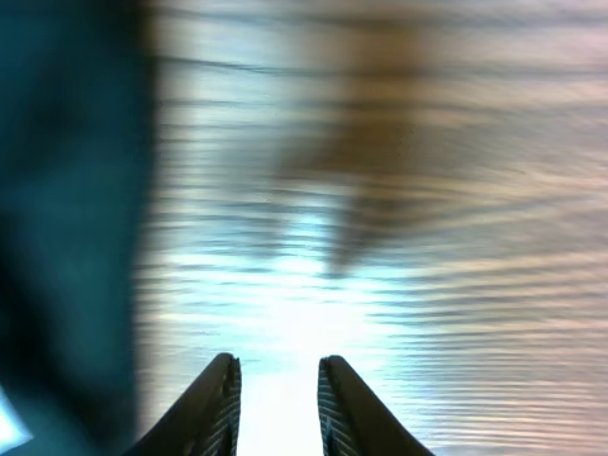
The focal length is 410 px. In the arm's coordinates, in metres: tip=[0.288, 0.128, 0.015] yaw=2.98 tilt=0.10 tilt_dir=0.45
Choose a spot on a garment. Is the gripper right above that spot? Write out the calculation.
Garment: pixel (15, 133)
Spot straight below the gripper: (284, 306)
Gap right in the image ~ -0.069 m
Gap up in the image ~ 0.048 m
Image right, in the arm's axes = (cos(yaw), sin(yaw)) = (cos(2.98), sin(2.98)) = (-0.987, 0.161)
Image up, in the arm's axes = (-sin(yaw), cos(yaw)) = (-0.161, -0.987)
Move = gap right * image right + gap up * image up = -0.069 * (-0.987, 0.161) + 0.048 * (-0.161, -0.987) = (0.060, -0.058) m
New position = tip + move = (0.288, 0.128) + (0.060, -0.058) = (0.348, 0.070) m
Distance to move = sqrt(0.060**2 + (-0.058)**2) = 0.083 m
Lined up (within 0.02 m)? 0.083 >= 0.02, so no
